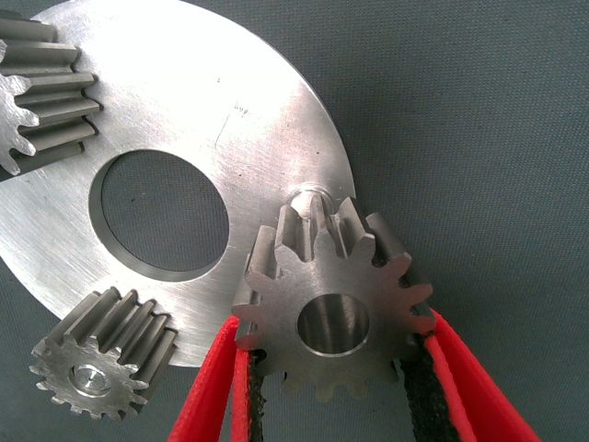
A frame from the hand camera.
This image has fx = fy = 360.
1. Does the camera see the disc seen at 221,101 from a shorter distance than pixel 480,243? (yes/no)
Yes.
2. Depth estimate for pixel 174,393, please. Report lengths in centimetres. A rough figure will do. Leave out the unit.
17
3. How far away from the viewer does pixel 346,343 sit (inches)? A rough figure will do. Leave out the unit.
3
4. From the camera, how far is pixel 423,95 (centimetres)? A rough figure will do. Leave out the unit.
10
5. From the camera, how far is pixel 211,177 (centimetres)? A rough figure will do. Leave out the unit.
11
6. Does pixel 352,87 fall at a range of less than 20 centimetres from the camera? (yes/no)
Yes.
